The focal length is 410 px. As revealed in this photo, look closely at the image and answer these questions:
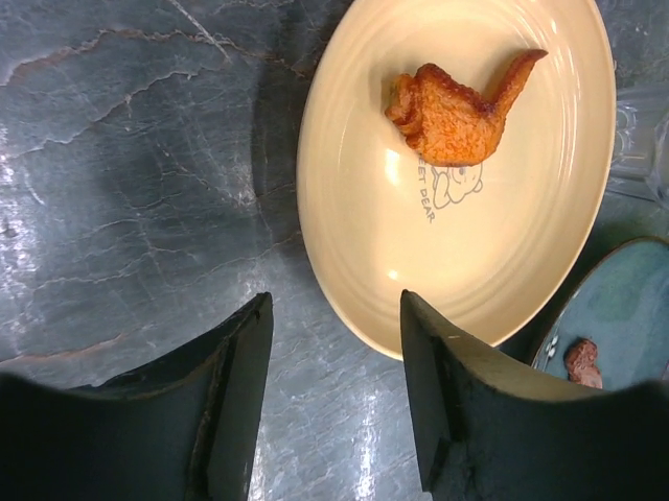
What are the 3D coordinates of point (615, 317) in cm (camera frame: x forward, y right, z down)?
(33.5, 22.7, 5.5)

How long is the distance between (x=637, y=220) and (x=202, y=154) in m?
0.34

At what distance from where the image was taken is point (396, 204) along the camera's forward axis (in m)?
0.20

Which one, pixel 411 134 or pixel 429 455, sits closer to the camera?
pixel 429 455

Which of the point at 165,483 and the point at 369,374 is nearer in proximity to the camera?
the point at 165,483

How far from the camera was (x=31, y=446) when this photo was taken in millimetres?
38

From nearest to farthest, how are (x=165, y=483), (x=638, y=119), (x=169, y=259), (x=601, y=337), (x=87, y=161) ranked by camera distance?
(x=165, y=483) < (x=87, y=161) < (x=169, y=259) < (x=638, y=119) < (x=601, y=337)

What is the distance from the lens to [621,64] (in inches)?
10.49

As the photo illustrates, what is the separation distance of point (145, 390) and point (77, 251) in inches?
4.08

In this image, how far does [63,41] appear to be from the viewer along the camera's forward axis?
0.421 ft

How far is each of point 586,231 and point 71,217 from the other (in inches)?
10.41

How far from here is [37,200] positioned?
13.6 cm

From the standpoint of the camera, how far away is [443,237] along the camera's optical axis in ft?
0.73

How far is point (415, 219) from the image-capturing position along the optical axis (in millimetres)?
210

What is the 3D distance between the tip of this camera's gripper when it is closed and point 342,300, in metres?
0.03

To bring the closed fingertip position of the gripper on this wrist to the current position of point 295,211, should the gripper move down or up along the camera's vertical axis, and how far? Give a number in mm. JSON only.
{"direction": "up", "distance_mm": 37}

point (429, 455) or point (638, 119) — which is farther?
point (638, 119)

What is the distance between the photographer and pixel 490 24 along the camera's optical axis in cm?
19.7

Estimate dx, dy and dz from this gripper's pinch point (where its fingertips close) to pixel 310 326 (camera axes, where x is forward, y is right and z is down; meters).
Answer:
(0.053, -0.012, 0.017)

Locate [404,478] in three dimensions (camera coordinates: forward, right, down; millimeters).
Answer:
(269, 42, 151)

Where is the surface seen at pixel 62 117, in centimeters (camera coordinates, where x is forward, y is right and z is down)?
(13.3, -9.2, -4.4)

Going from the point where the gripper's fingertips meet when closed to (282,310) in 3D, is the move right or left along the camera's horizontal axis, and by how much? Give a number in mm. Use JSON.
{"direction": "left", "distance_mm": 25}

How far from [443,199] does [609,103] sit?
0.366 feet

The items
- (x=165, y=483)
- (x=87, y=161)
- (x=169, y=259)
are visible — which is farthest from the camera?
(x=169, y=259)

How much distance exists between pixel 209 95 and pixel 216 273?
71 mm

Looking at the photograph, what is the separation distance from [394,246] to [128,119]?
0.13 metres

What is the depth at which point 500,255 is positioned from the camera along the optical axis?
0.25 meters
